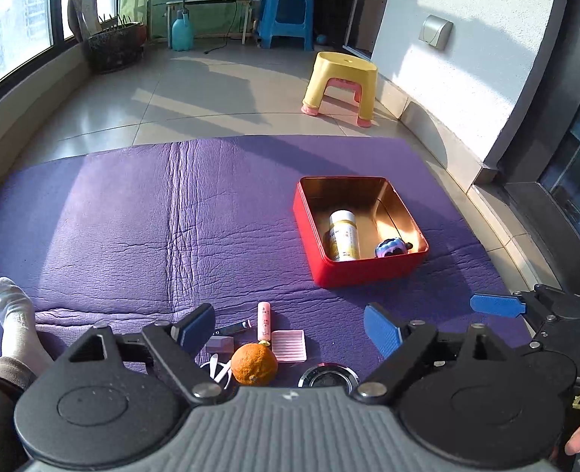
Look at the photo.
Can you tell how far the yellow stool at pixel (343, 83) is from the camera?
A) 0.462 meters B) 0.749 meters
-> B
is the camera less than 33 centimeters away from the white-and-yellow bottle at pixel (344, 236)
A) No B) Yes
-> A
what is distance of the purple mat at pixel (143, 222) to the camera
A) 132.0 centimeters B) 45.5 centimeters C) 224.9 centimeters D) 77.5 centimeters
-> B
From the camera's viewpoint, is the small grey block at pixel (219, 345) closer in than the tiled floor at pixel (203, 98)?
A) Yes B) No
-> A
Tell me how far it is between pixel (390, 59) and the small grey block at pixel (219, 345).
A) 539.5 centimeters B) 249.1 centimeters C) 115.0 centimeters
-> C
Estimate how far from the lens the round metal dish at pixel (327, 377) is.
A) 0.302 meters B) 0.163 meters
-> A
